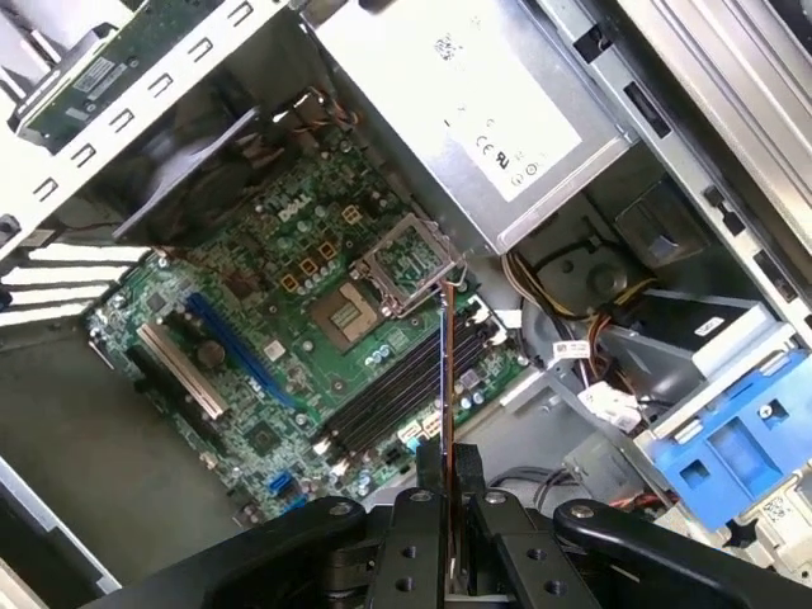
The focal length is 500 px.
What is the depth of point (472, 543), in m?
0.111
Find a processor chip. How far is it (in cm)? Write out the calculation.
Location: (345, 314)
Edges: (329, 293), (364, 336)
Apparent span = √((364 - 329)² + (336 - 293)²) = 55 px
True span ≈ 4.1 cm
Distance = focal length · true span / apparent span = 500 · 4.1 / 55 = 37.3 cm
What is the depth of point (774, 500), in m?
0.230
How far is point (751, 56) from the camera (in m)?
0.364
